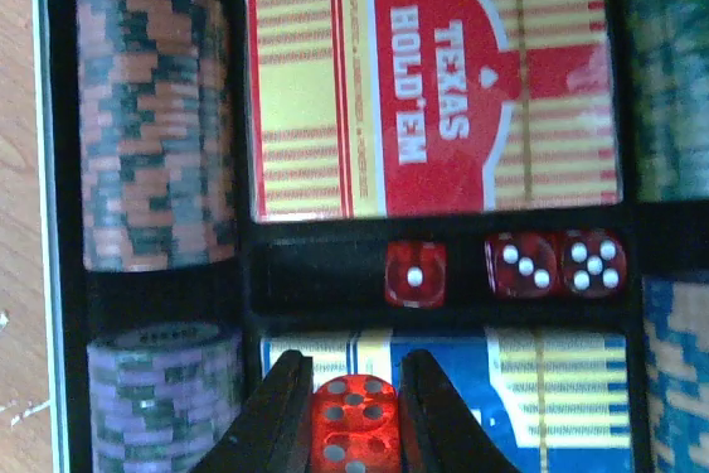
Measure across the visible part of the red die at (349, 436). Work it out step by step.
Physical size ≈ 1.5 cm
Opposite edges: (312, 436), (399, 436)
Size in pixels = 399 - 312 = 87 px
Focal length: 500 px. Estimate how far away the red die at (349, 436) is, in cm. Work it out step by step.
Depth = focal length × physical size / size in pixels = 500 × 1.5 / 87 = 8.6 cm
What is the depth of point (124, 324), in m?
0.14
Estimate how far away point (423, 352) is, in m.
0.09
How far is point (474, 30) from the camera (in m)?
0.12
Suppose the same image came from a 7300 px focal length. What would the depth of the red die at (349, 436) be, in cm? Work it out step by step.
Depth = focal length × physical size / size in pixels = 7300 × 1.5 / 87 = 125.9 cm
